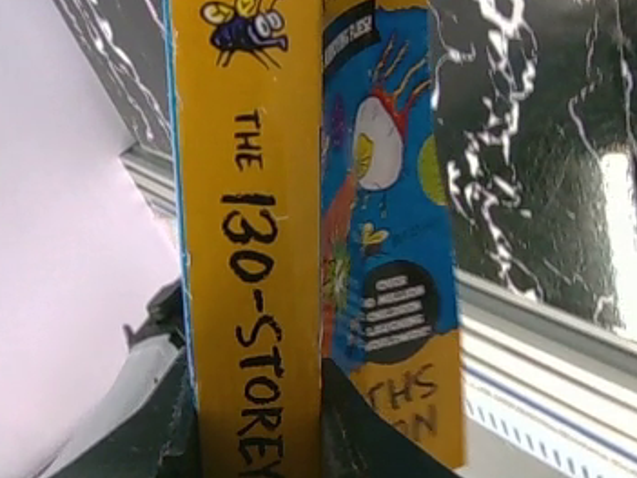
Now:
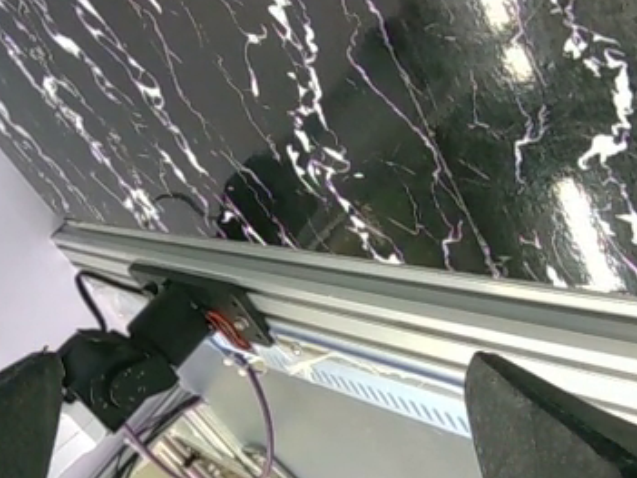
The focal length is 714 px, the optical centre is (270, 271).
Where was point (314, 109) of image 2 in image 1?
[501, 141]
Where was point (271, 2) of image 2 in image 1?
[495, 28]
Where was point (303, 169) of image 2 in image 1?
[459, 189]
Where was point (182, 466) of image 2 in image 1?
hidden
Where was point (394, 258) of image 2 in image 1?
[532, 295]
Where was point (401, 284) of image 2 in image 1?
[528, 317]
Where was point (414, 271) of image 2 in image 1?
[550, 312]
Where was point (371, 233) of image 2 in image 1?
[514, 266]
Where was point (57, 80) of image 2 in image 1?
hidden
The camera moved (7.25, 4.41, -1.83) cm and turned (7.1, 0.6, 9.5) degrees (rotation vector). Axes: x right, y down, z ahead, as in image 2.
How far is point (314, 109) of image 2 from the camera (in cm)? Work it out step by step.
Same point in image 1: (501, 141)
Lens distortion: small
With the camera's turn undone = (501, 141) rotated by (-7.1, -0.6, -9.5) degrees = (472, 196)
Shift in x = 472 - 314 = 158 px
Pixels from centre = 472 - 270 = 202 px
Depth = (focal length * move right - pixels from centre * move ahead) / shift = (714 * 7.25 - 202 * (-1.83)) / 158 = (5176.5 - (-369.66)) / 158 = 5546.16 / 158 = 35.1 cm
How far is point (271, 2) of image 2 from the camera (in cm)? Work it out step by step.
Same point in image 1: (495, 28)
Lens distortion: small
With the camera's turn undone = (495, 28) rotated by (-7.1, -0.6, -9.5) degrees = (445, 92)
Shift in x = 445 - 271 = 174 px
Pixels from centre = 445 - 270 = 175 px
Depth = (focal length * move right - pixels from centre * move ahead) / shift = (714 * 7.25 - 175 * (-1.83)) / 174 = (5176.5 - (-320.25)) / 174 = 5496.75 / 174 = 31.6 cm
